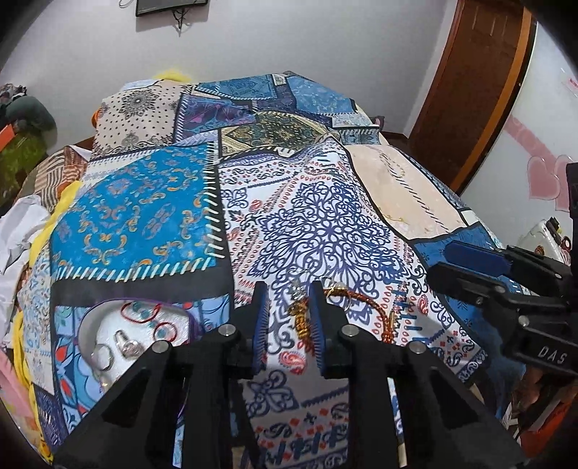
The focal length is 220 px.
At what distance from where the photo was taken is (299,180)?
226 millimetres

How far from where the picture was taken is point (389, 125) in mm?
1798

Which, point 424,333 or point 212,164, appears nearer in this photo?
point 424,333

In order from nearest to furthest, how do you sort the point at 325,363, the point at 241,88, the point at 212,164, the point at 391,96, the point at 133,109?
the point at 325,363 → the point at 212,164 → the point at 133,109 → the point at 241,88 → the point at 391,96

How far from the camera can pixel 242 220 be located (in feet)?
0.730

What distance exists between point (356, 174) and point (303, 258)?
145 millimetres

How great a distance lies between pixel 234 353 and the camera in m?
0.070

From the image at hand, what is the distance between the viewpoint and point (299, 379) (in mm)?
109

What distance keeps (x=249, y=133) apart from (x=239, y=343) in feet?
1.198

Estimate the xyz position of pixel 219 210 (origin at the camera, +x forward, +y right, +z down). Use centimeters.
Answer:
(22.2, -7.3, -2.3)

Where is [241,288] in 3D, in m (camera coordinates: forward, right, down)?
(0.166, -0.037, 0.043)

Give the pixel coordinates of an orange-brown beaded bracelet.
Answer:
[379,306]

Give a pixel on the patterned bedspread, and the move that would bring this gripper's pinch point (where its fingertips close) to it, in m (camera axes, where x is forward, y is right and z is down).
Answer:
[318,224], offset (0.043, 0.023, -0.042)

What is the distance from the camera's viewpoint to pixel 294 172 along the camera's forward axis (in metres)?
0.248

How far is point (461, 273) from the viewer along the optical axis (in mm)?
97

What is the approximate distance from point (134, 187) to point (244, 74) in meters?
1.275

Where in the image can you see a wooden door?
(469,90)

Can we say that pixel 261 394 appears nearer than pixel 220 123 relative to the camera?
Yes

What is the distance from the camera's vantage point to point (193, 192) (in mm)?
227

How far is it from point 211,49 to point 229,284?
4.470ft

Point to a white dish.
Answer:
[108,364]
